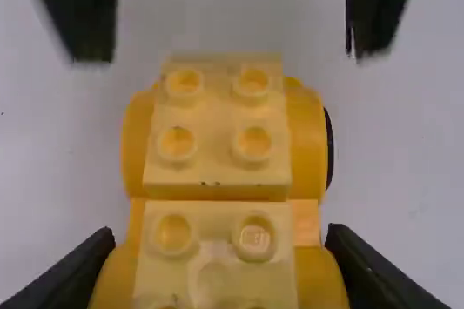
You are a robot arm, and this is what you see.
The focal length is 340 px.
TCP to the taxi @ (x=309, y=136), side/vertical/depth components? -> 2 centimetres right, 3 centimetres up, 1 centimetre forward.
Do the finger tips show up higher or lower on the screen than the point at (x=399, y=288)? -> In the 2D image, the finger tips appear higher than the point at (x=399, y=288).
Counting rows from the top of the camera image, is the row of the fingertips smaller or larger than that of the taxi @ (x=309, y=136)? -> The row number is larger for the fingertips.
